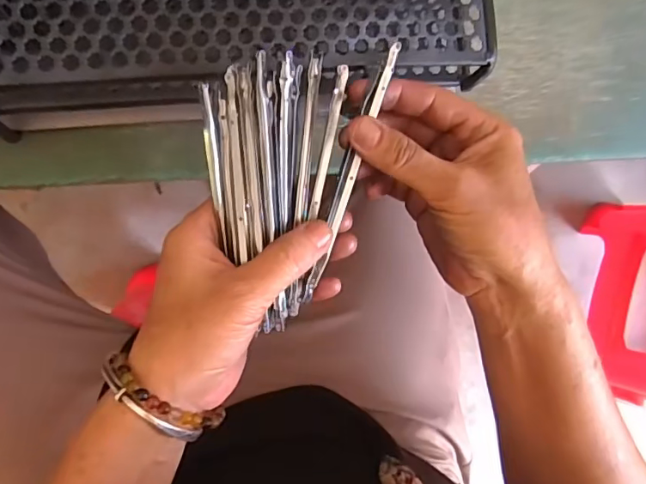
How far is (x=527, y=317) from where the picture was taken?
9.90 inches

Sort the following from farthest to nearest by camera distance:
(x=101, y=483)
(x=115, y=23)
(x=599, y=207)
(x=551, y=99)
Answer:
(x=599, y=207) > (x=551, y=99) > (x=115, y=23) > (x=101, y=483)

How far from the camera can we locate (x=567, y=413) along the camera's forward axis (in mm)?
264

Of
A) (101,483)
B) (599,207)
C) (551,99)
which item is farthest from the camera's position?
(599,207)

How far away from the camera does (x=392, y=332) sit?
405mm

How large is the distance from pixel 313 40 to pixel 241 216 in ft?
0.346

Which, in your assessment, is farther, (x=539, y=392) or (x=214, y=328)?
(x=539, y=392)

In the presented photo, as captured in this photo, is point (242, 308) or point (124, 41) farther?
point (124, 41)

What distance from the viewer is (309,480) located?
0.433 metres

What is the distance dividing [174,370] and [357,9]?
210 millimetres

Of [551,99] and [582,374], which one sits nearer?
[582,374]

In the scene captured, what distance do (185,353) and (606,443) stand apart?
0.742ft

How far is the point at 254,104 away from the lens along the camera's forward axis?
0.242 meters

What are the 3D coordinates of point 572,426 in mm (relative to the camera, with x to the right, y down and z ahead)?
(134, 99, 264)

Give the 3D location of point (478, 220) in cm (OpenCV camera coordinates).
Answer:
(7.3, -1.0, 23.2)

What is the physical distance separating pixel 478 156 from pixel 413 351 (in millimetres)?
205

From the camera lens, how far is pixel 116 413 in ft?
0.723

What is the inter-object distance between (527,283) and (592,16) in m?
0.277

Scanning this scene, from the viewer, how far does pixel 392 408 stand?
0.391 m

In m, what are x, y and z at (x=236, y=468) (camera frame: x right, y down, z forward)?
(-0.074, 0.194, 0.423)

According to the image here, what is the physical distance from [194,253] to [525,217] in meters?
0.160

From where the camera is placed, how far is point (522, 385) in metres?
0.273

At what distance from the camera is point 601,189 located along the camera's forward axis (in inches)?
44.41
